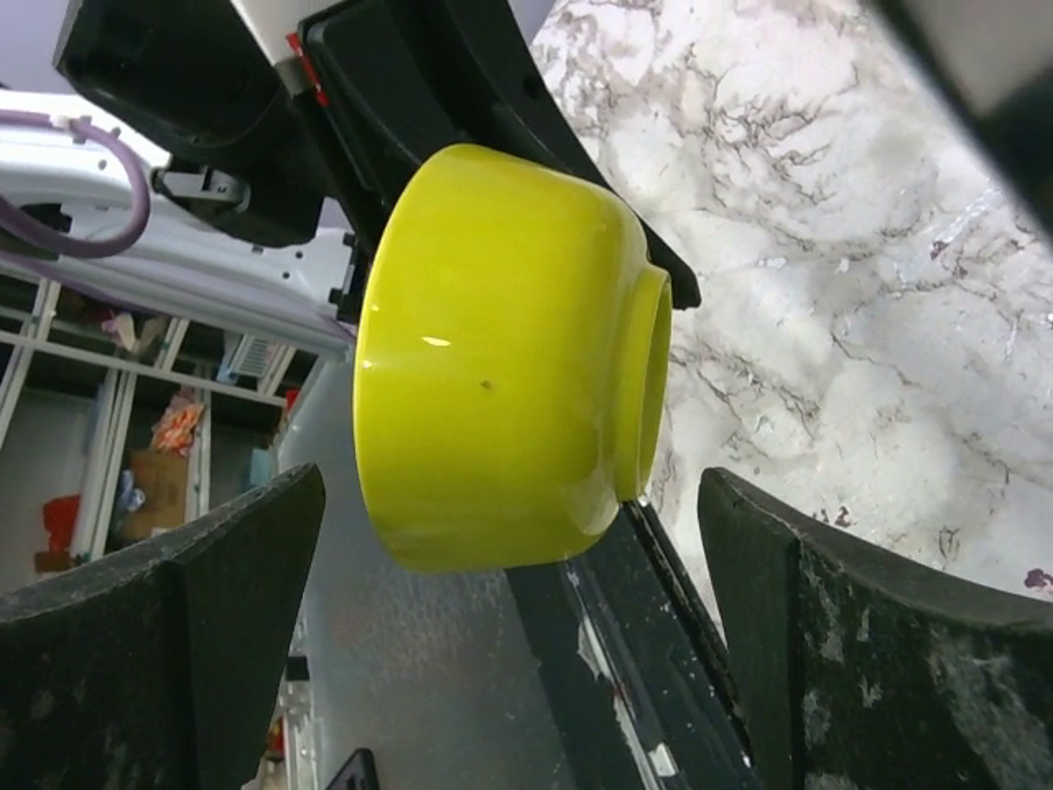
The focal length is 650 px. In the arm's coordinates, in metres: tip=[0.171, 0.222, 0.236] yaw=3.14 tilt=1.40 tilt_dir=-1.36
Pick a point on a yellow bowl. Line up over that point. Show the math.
Yellow bowl: at (514, 353)
Where the gripper would land: (506, 484)
Gap right in the image: about 0.030 m
Gap up in the image: about 0.014 m
Image right, in the arm's axes = (cos(yaw), sin(yaw)) = (cos(3.14), sin(3.14)) = (-1.000, 0.002)
Image up, in the arm's axes = (-sin(yaw), cos(yaw)) = (-0.002, -1.000)
Move = gap right * image right + gap up * image up = 0.030 * (-1.000, 0.002) + 0.014 * (-0.002, -1.000) = (-0.030, -0.014) m
Target = tip + move = (0.171, 0.222) + (-0.030, -0.014) = (0.141, 0.208) m
Length of the move = sqrt((-0.030)^2 + (-0.014)^2) = 0.033 m
Lined up already (within 0.02 m)? 0.033 >= 0.02, so no
